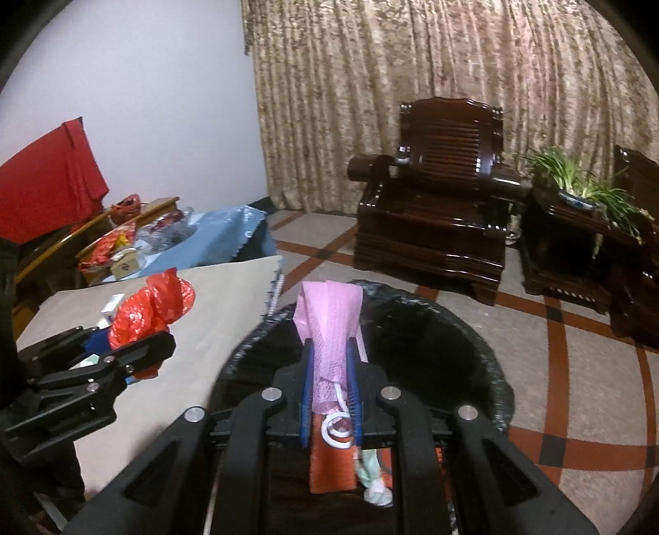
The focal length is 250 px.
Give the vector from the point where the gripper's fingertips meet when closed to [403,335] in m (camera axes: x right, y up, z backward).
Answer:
(0.100, -0.038, -0.205)

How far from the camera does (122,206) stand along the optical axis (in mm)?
1153

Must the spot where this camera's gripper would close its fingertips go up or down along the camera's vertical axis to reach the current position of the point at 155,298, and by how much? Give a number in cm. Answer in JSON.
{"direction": "up", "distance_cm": 2.6}

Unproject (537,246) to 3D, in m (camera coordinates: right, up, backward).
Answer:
(1.041, 0.173, -0.947)

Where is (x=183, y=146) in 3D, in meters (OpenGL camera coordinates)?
(-1.247, 1.146, -1.666)

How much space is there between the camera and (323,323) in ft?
0.418

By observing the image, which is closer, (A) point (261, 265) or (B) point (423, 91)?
(A) point (261, 265)

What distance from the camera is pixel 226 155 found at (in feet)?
6.749

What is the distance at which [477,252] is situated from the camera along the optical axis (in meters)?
0.981

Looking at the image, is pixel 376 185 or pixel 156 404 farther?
pixel 376 185

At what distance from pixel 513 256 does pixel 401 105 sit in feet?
4.090

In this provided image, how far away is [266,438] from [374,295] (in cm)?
30.1

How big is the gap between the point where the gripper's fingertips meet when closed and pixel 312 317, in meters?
0.020

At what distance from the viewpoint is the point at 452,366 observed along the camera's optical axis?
0.273m

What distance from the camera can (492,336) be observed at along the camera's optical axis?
88.2cm

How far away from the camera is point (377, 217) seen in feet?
3.968

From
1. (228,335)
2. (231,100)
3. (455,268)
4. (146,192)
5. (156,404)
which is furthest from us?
(231,100)

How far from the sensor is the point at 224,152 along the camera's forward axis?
2029 mm

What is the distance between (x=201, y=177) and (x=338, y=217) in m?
1.306

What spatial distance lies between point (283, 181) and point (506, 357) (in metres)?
2.440

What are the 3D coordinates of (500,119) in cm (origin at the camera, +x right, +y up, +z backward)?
(100.0, 95.2, -100.5)

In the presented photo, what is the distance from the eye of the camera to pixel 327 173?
2149 millimetres

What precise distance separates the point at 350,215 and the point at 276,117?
1.264 metres

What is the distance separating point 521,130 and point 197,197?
8.405ft

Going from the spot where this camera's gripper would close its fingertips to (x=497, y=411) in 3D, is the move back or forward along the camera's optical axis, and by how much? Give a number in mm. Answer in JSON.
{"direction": "forward", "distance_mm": 52}

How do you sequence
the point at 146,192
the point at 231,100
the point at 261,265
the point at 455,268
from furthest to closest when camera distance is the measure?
the point at 231,100
the point at 146,192
the point at 455,268
the point at 261,265
